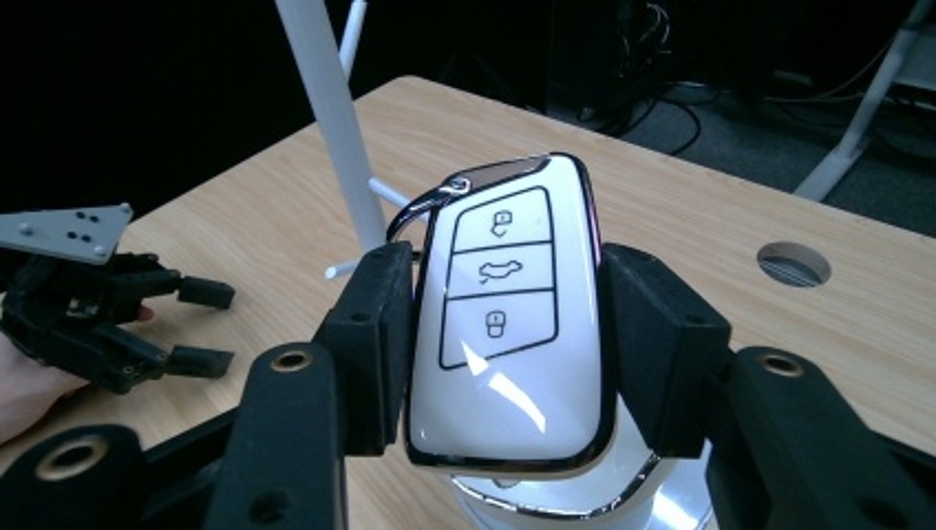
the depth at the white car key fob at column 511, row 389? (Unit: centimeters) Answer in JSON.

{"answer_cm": 9.1}

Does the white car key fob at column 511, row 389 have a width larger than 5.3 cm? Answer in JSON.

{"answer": false}

